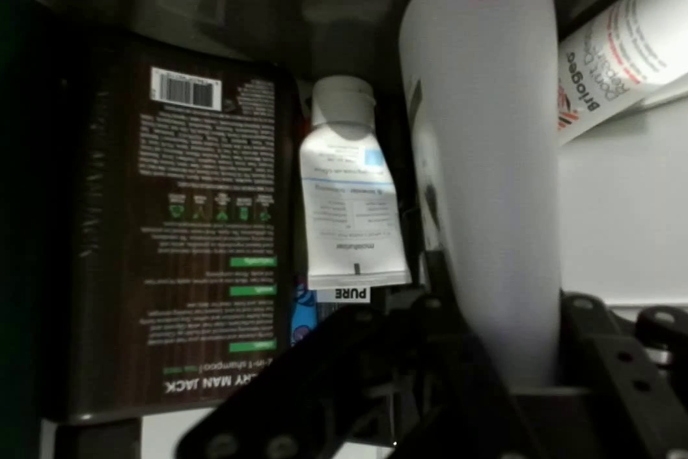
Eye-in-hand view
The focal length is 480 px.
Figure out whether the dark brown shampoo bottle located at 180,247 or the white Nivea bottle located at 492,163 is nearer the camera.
the white Nivea bottle
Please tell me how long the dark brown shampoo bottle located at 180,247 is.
133 millimetres
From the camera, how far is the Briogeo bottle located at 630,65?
152 millimetres
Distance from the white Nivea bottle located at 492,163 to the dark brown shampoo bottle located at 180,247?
118 millimetres
